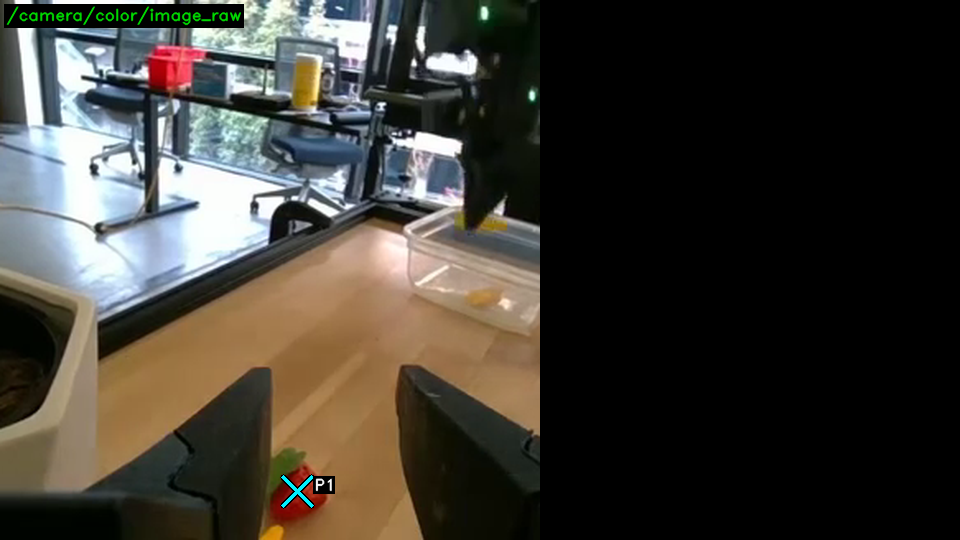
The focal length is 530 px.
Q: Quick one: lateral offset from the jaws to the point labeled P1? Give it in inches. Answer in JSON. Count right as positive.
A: {"right_in": -0.2}
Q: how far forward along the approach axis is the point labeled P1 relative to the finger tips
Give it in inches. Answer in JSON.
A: {"value_in": 5.6}
